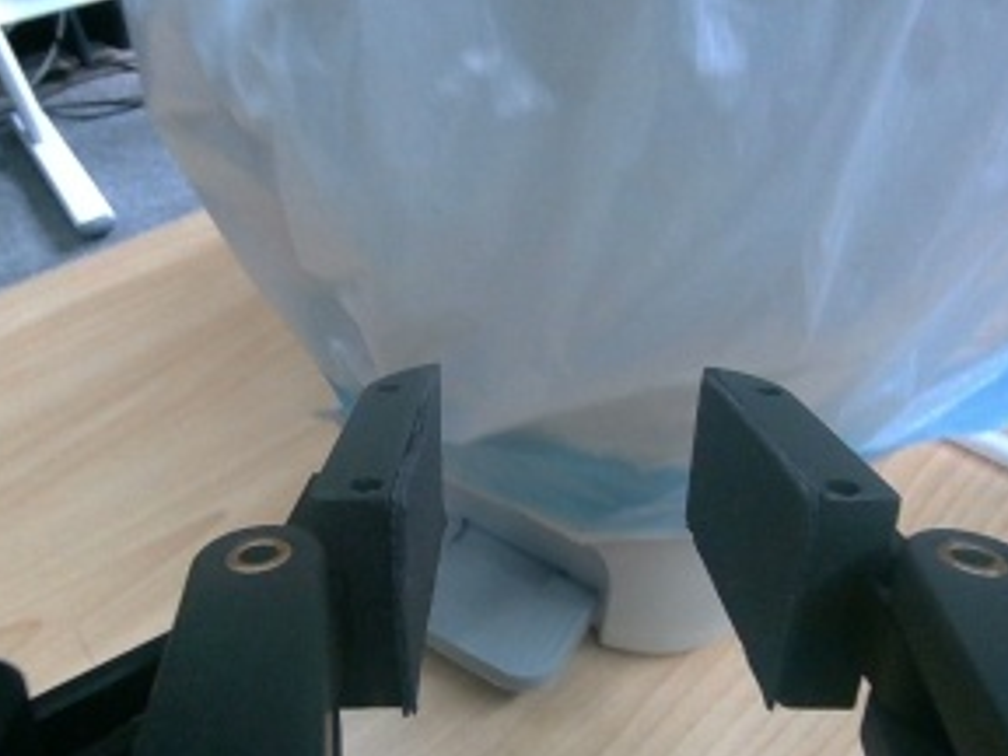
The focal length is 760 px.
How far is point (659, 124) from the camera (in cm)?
9.6
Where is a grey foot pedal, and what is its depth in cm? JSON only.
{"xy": [512, 607], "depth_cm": 23.7}
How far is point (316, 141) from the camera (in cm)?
11.0
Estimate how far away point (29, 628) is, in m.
0.264
